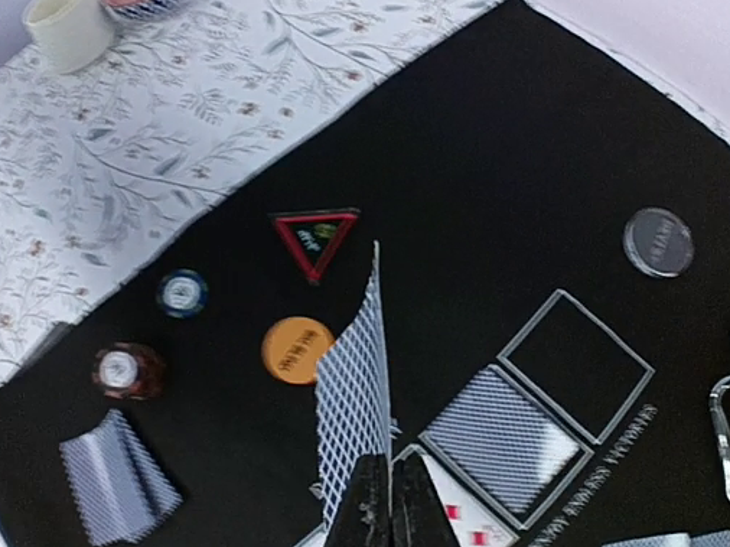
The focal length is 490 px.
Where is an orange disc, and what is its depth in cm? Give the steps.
Position in the image: (297, 349)
Edge pixels: (279, 380), (310, 318)
Apparent span = √((310 - 279)² + (380 - 318)²) = 69 px
Physical span ≈ 5.0 cm
Distance from the camera = focal length · physical span / apparent span = 490 · 5.0 / 69 = 35.5 cm
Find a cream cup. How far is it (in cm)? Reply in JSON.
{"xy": [69, 23], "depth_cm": 44.9}
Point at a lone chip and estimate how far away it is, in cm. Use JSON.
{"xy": [182, 293], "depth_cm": 35.9}
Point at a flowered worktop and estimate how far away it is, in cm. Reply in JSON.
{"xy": [209, 124], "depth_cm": 44.2}
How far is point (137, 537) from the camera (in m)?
0.27
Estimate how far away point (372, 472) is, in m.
0.08
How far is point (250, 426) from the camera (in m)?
0.31
